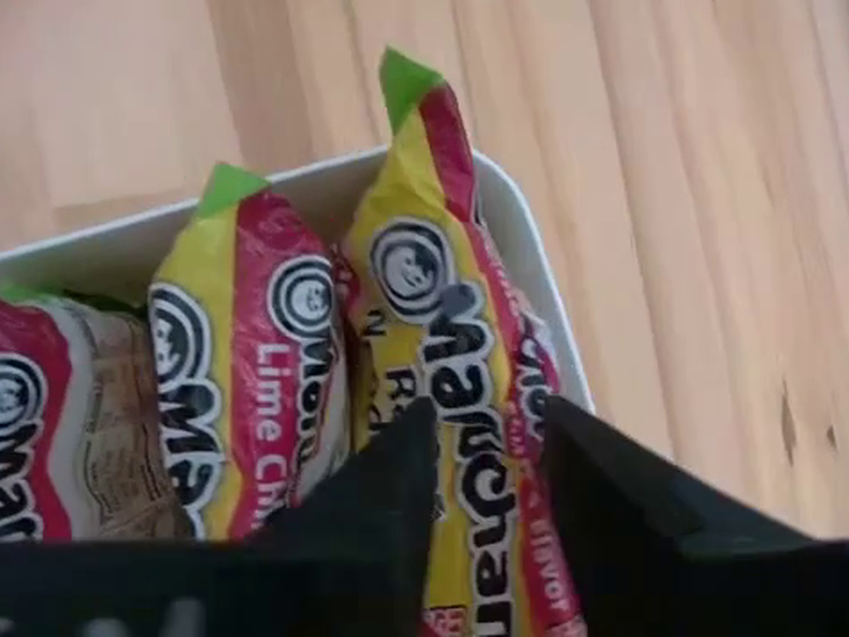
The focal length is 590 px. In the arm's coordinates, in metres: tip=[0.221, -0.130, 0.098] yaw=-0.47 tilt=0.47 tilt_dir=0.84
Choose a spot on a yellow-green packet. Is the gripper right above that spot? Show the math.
Yellow-green packet: pixel (471, 333)
Spot straight below the gripper: (492, 415)
Error right in the picture ≈ -0.002 m
Error up in the picture ≈ 0.016 m
Picture right, in the arm's axes = (cos(yaw), sin(yaw)) = (cos(-0.47), sin(-0.47)) = (0.892, -0.453)
Picture up, in the arm's axes = (-sin(yaw), cos(yaw)) = (0.453, 0.892)
Move = error right * picture right + error up * picture up = -0.002 * (0.892, -0.453) + 0.016 * (0.453, 0.892) = (0.005, 0.015) m
Target = tip + move = (0.221, -0.130) + (0.005, 0.015) = (0.226, -0.115) m
Distance to move = sqrt(0.005^2 + 0.015^2) = 0.016 m
Lined up (within 0.02 m)? 0.016 < 0.02, so yes
